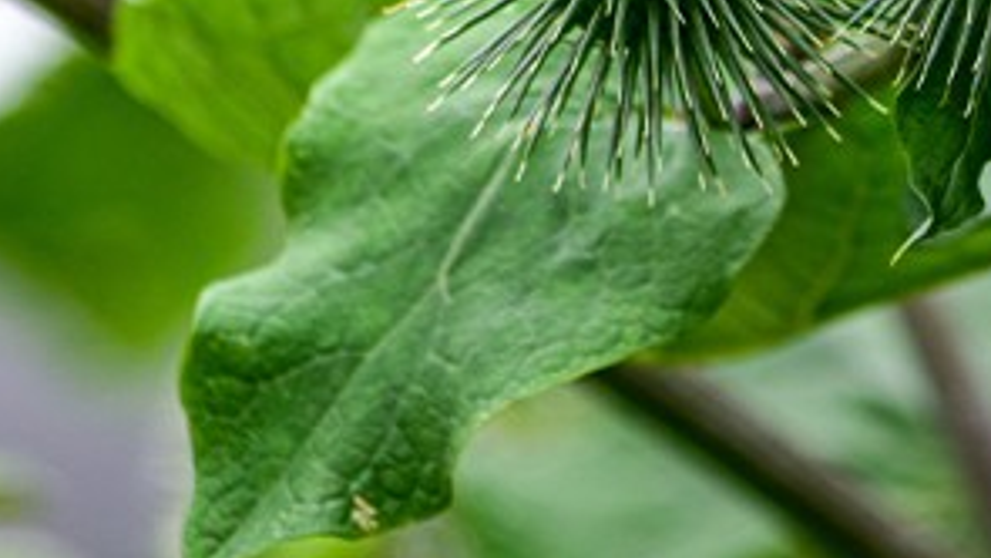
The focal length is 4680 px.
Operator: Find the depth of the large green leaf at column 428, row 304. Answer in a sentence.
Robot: The large green leaf at column 428, row 304 is at a depth of 12.3 inches.
